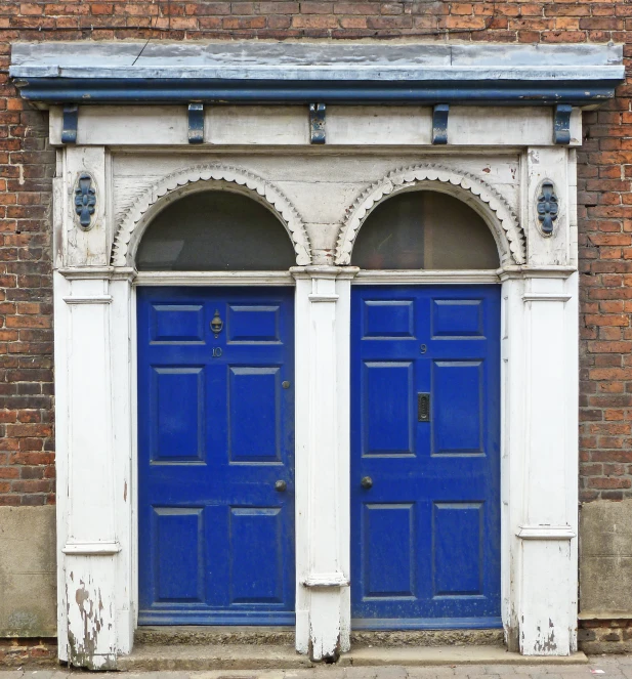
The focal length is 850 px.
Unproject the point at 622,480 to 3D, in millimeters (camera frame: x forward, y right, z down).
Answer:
(5504, 1982, 915)

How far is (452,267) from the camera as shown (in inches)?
222

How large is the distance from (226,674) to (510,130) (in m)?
3.83

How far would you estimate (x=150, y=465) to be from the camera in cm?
557

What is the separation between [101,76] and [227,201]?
1091 millimetres

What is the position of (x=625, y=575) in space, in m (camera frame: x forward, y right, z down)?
(5.50, 2.00, 1.52)

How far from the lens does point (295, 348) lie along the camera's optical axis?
547 cm

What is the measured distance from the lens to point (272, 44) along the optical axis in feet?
17.5

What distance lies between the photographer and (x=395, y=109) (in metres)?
5.34

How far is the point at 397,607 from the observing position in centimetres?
562

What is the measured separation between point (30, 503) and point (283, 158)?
273 cm

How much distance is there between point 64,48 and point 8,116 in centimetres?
55

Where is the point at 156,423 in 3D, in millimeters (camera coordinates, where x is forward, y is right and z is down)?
(5574, -1047, 550)

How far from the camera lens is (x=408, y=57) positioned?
5.30 meters

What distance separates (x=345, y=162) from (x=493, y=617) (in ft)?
10.3

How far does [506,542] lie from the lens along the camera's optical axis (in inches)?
218

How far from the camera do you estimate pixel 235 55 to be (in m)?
5.26

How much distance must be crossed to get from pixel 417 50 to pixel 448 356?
77.1 inches
